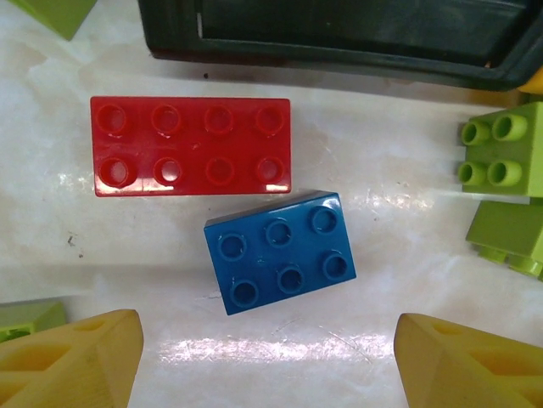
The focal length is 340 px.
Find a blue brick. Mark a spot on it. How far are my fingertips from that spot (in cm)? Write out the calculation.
Where the fingertips would meet: at (268, 328), depth ≈ 9.4 cm
Blue brick: at (285, 250), depth ≈ 11.4 cm
Ahead = object depth - fingertip depth = 11.4 - 9.4 = 2.0 cm
Right of the fingertips ≈ 0.6 cm
Down from the fingertips ≈ -1.9 cm
Distance = √(ahead² + right² + down²) = √(2.0² + 0.6² + (-1.9)²) = 2.8 cm
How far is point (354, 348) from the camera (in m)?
0.142
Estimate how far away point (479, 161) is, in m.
0.132
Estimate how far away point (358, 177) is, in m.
0.136
